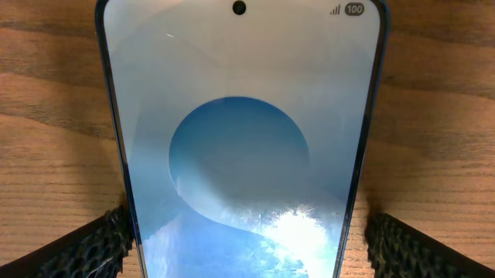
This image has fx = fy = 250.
**Question:** If the end effector wanted to touch the phone near (241, 76), how should it shift along each of its own axes? (in m)
**Answer:** 0.001 meters left; 0.058 meters up; 0.003 meters back

